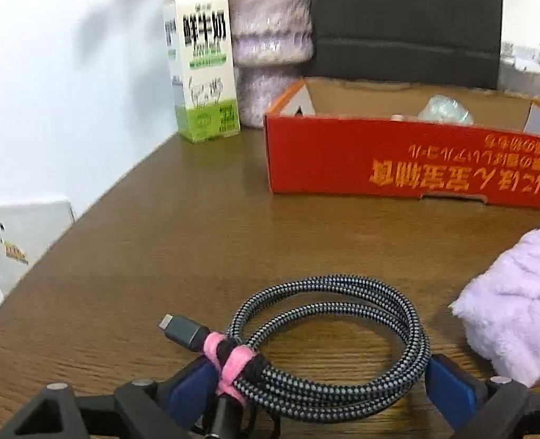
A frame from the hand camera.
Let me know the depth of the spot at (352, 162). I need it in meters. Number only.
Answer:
0.314
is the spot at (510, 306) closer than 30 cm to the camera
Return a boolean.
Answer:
True
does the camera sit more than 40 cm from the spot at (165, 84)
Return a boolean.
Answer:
True
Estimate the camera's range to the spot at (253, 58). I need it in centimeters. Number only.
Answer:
49.7
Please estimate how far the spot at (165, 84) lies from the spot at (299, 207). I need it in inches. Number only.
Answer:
18.3
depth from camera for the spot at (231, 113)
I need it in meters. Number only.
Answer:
0.530
